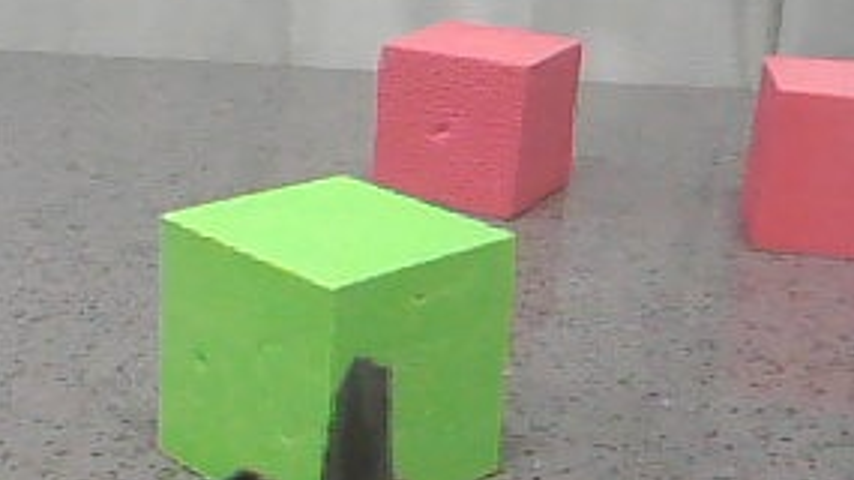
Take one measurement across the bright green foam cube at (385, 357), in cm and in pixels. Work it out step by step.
Actual span ≈ 8.3 cm
Endpoints: (160, 357), (507, 357)
Span in the image = 507 - 160 = 347 px
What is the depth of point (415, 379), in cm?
33.0
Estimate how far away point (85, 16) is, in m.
0.79
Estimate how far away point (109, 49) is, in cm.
79.7
